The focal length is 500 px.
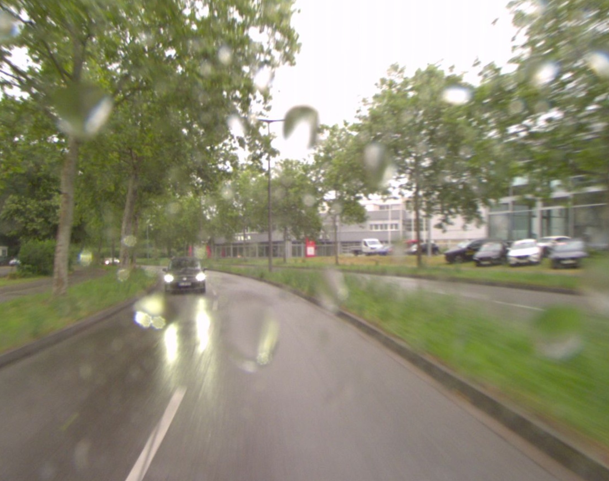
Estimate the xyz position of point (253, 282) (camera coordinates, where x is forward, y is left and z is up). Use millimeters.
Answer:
(29828, 3181, -2546)

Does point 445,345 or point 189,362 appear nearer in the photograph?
point 445,345

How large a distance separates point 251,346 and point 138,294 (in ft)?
41.1

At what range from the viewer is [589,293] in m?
16.1

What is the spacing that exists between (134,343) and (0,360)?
8.50 feet

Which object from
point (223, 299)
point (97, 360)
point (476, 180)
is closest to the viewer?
point (97, 360)

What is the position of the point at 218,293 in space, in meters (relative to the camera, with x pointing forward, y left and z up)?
(21.89, 3.88, -2.36)

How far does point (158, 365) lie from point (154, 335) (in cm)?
299

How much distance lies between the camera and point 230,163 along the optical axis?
3620 cm

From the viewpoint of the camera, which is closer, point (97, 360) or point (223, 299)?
point (97, 360)

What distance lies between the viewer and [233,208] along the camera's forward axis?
241 feet

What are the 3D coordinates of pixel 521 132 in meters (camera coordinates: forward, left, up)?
(19.62, -7.94, 3.99)

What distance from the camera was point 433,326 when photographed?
8.32m

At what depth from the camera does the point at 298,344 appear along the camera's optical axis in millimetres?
9257

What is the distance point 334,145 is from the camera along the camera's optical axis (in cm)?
4451

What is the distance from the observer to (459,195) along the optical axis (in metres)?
31.1

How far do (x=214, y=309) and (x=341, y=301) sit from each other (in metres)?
4.25

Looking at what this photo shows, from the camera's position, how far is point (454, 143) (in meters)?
29.9

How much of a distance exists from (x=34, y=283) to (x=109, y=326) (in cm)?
2020

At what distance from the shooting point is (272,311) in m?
14.7

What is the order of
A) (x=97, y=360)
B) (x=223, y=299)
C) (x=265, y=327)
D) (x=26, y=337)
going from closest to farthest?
(x=97, y=360) → (x=26, y=337) → (x=265, y=327) → (x=223, y=299)

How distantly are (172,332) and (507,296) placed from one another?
12.0 m
